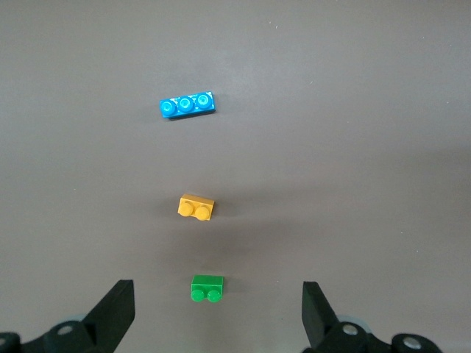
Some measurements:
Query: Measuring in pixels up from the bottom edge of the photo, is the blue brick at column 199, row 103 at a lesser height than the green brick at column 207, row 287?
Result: no
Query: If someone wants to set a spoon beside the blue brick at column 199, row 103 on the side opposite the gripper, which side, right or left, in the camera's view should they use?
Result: left
